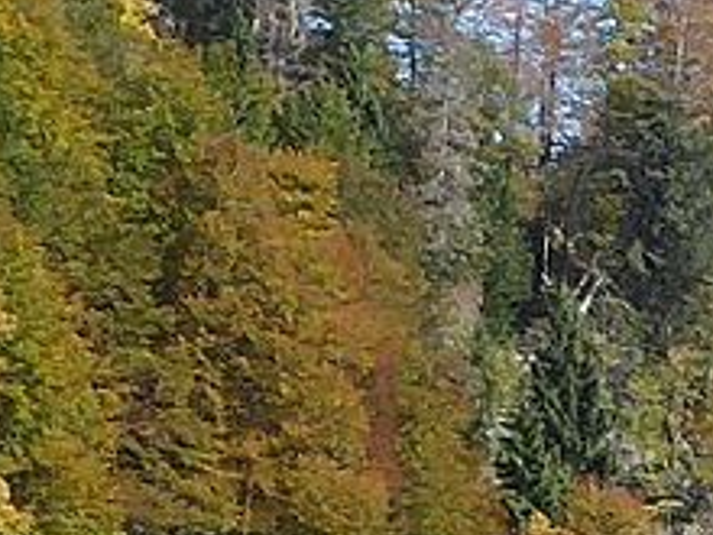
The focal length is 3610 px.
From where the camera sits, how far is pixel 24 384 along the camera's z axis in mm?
73379

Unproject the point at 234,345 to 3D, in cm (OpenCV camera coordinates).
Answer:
(-237, 168, 8102)

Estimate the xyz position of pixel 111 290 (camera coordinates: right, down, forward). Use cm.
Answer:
(-483, 47, 7956)

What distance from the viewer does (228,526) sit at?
79.4m

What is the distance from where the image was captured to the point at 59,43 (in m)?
83.2

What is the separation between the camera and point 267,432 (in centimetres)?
8068

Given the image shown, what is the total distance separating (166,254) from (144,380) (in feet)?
11.4

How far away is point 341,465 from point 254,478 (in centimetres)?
222

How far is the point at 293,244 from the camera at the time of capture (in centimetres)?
8269

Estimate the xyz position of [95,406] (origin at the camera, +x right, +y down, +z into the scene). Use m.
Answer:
(-4.88, 2.77, 75.41)

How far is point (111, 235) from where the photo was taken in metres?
80.1

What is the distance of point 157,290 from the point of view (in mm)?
82391

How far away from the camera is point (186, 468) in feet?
260

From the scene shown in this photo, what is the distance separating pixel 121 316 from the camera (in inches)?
3141
